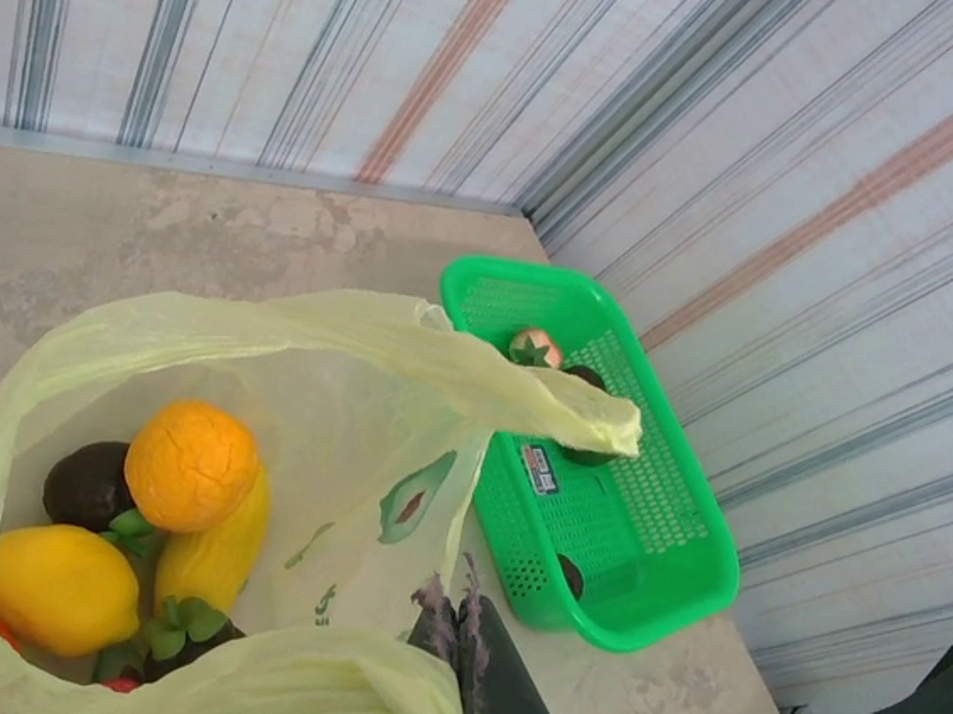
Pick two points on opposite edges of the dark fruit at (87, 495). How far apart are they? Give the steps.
Physical size: about 5.0 cm
Edges: (83, 447), (91, 531)
Apparent size = sqrt((91 - 83)^2 + (531 - 447)^2) = 84 px
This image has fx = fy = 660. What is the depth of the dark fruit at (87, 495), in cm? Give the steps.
Distance from the camera = focal length * physical size / apparent size = 660 * 5.0 / 84 = 39.3 cm
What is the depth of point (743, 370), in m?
0.787
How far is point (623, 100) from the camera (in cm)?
82.3
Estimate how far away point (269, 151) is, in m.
0.675
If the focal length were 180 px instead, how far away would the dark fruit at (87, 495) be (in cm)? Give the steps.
Distance from the camera = focal length * physical size / apparent size = 180 * 5.0 / 84 = 10.7 cm
